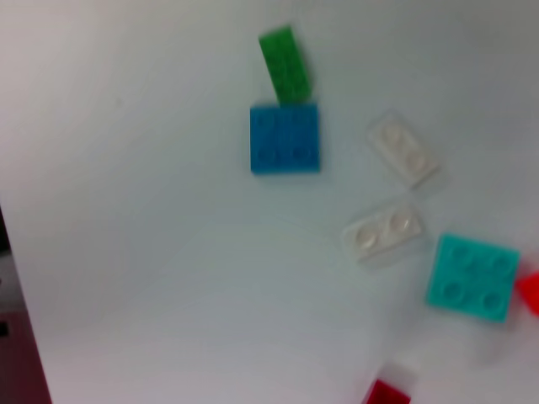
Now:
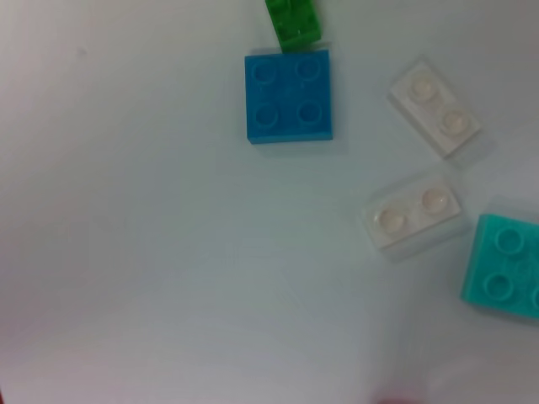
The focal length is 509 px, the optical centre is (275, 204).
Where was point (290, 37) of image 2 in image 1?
[287, 93]
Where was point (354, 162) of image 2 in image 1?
[338, 192]
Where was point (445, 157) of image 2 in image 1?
[409, 188]
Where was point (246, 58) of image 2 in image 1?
[251, 110]
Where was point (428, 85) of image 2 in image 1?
[395, 131]
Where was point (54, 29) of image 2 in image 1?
[99, 86]
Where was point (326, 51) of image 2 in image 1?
[315, 106]
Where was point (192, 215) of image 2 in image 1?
[207, 234]
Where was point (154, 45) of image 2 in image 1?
[178, 98]
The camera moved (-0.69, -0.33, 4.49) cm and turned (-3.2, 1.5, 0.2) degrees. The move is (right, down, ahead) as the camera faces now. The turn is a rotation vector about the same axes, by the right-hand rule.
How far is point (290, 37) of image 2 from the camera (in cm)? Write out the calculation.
Match in image 1: (287, 93)
Lens distortion: small
Corrected for the turn = (287, 93) rotated by (3.2, -1.5, -0.2) degrees = (273, 63)
Disparity in y = 63 − 37 = 26 px
Pixels from centre = 63 − 204 = -141 px
Depth = (focal length × move down − pixels from centre × move ahead) / disparity = (509 × (-0.33) − (-141) × 4.49) / 26 = (-167.97 − (-633.09)) / 26 = 465.12 / 26 = 17.9 cm
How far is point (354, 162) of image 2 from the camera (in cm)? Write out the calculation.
Match in image 1: (338, 192)
Lens distortion: small
Corrected for the turn = (338, 192) rotated by (3.2, -1.5, -0.2) degrees = (325, 163)
Disparity in x = 325 − 354 = -29 px
Pixels from centre = 325 − 275 = 50 px
Depth = (focal length × move right − pixels from centre × move ahead) / disparity = (509 × (-0.69) − 50 × 4.49) / (-29) = (-351.21 − 224.5) / (-29) = -575.71 / (-29) = 19.9 cm
